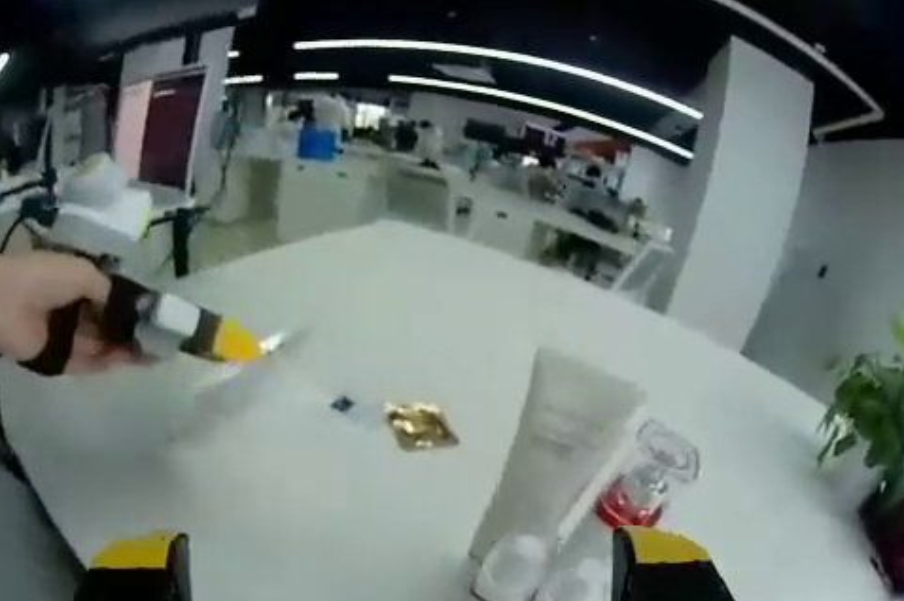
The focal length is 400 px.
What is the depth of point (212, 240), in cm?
292.9
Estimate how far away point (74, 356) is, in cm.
21.2
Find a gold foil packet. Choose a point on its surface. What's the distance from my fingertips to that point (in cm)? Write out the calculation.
Where the fingertips would meet: at (432, 524), depth ≈ 12.8 cm
Gold foil packet: at (418, 424), depth ≈ 41.1 cm
Ahead = object depth - fingertip depth = 41.1 - 12.8 = 28.3 cm
Right of the fingertips ≈ 0.9 cm
Down from the fingertips ≈ 1.0 cm
Distance = √(ahead² + right² + down²) = √(28.3² + 0.9² + 1.0²) = 28.3 cm
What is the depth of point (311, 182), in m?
2.652
